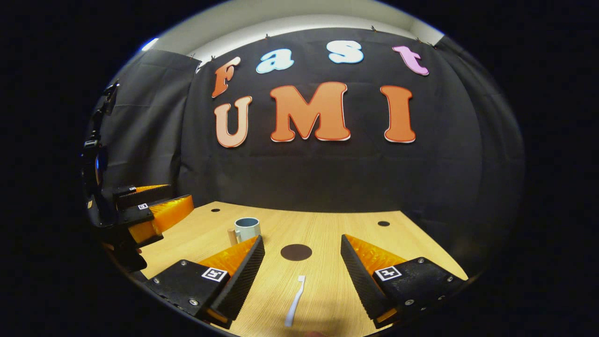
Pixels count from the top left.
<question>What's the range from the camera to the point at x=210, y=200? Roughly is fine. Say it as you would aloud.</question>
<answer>eighty-three centimetres</answer>
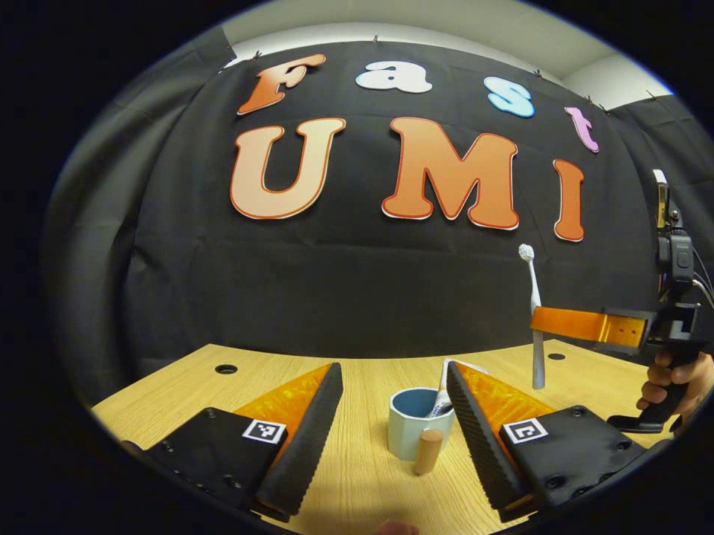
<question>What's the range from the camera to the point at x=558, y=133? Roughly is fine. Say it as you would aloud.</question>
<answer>fifty-three centimetres</answer>
